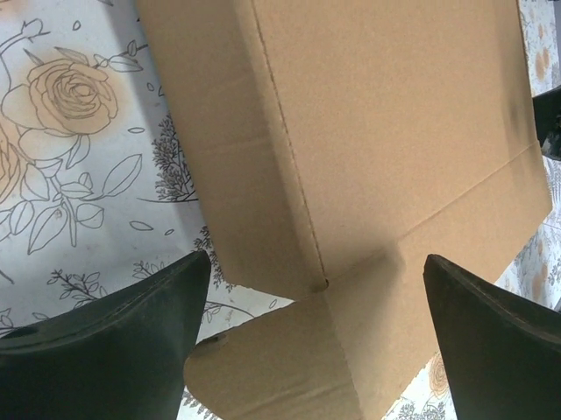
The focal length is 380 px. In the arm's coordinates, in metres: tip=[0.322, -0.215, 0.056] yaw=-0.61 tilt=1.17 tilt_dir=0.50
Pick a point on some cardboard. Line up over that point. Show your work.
Cardboard: pixel (349, 102)
Where the gripper would land: (319, 261)
Offset right in the image ≈ 0.000 m
Offset up in the image ≈ 0.060 m
Image right, in the arm's axes = (cos(yaw), sin(yaw)) = (cos(-0.61), sin(-0.61)) = (0.820, -0.573)
Image up, in the arm's axes = (-sin(yaw), cos(yaw)) = (0.573, 0.820)
Move = offset right · image right + offset up · image up = 0.000 · (0.820, -0.573) + 0.060 · (0.573, 0.820) = (0.034, 0.049) m
Goal = tip + move = (0.322, -0.215) + (0.034, 0.049) = (0.356, -0.166) m
Length of the move = √(0.034² + 0.049²) = 0.060 m
Lined up to begin with (within 0.02 m)? 0.060 ≥ 0.02, so no
